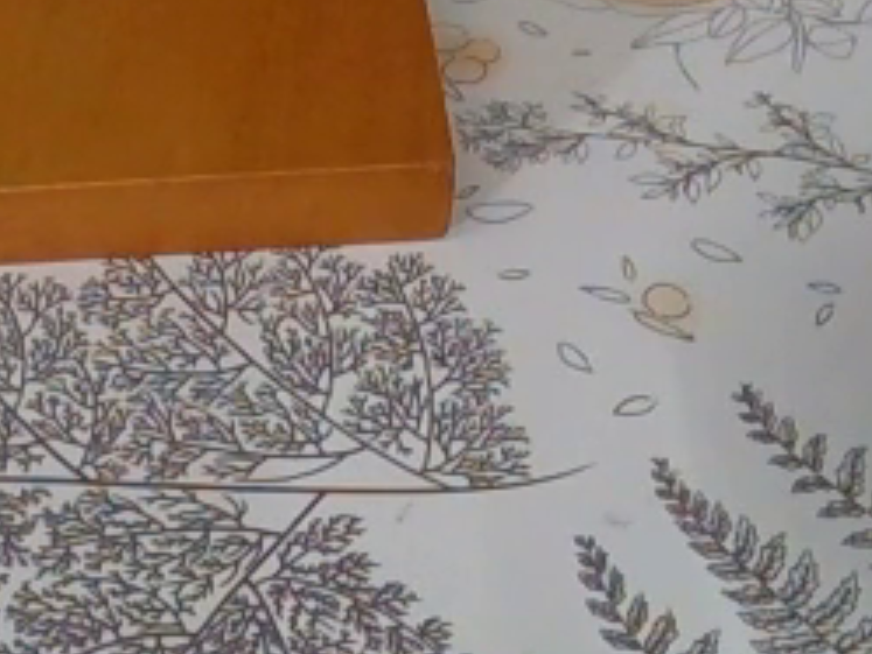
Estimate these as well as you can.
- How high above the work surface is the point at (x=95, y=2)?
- 0.7 inches
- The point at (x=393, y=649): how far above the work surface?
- 0.0 inches
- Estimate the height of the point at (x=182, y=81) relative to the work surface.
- 0.7 inches
